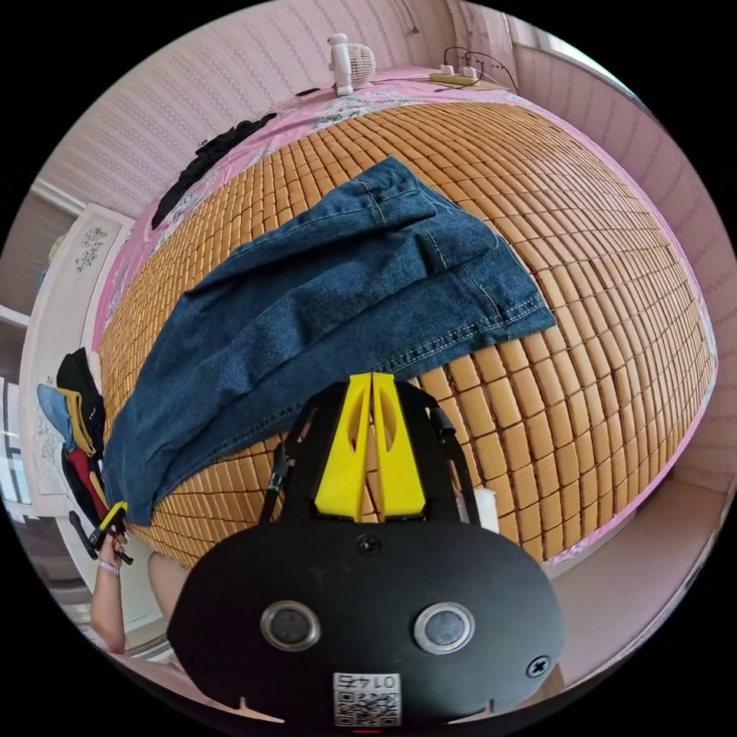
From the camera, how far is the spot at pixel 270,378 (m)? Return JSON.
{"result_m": 0.214}
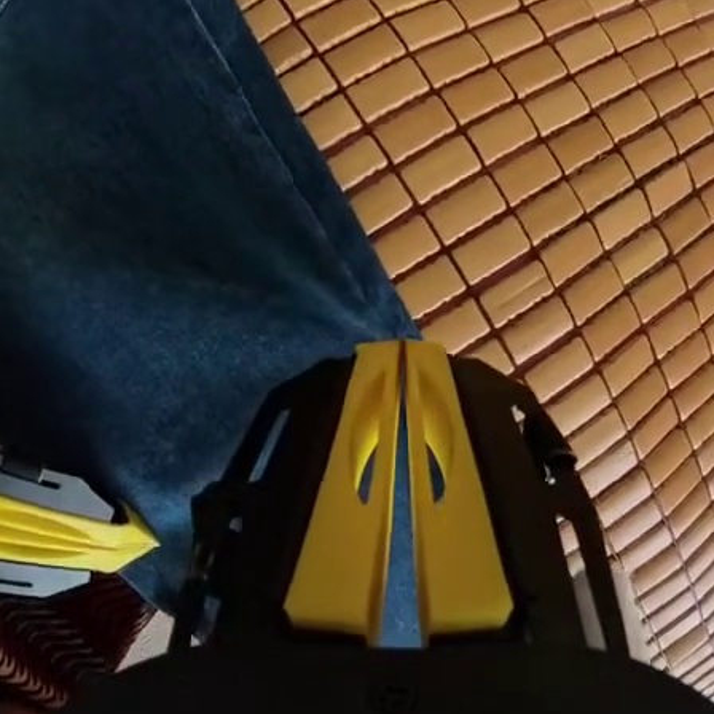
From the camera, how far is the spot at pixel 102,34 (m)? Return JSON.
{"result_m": 0.223}
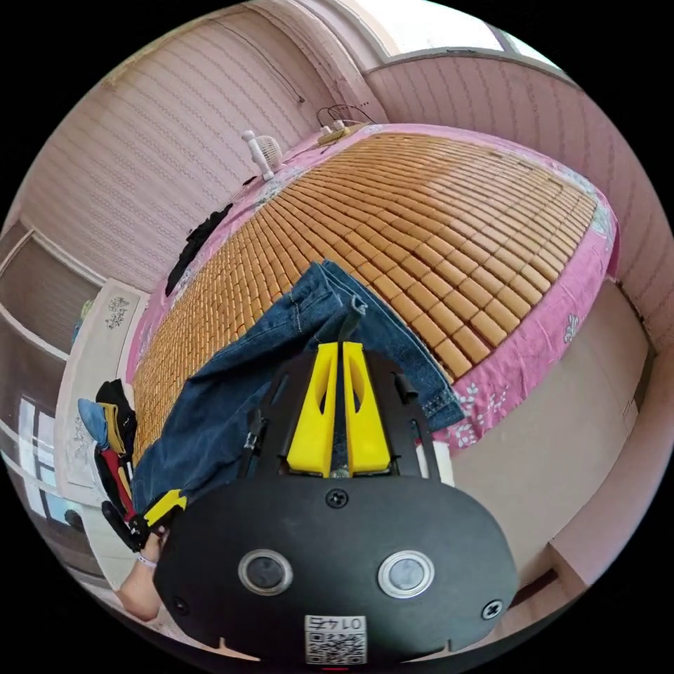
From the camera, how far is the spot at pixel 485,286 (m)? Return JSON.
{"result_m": 0.205}
